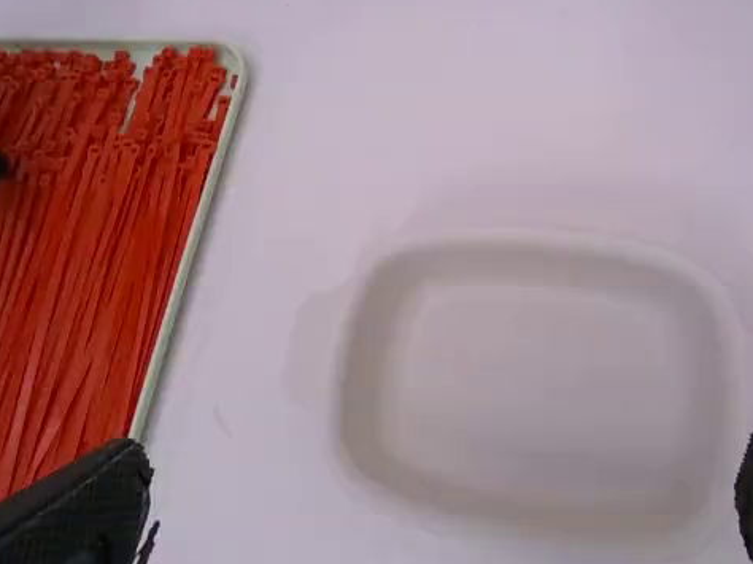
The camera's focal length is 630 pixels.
Input: On which side, left or right, of the fingers is the white bowl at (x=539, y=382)?
A) right
B) left
Output: A) right
Input: tcp to the white bowl along the approach axis, how far
A) 18.9 cm
B) 10.3 cm
Output: A) 18.9 cm
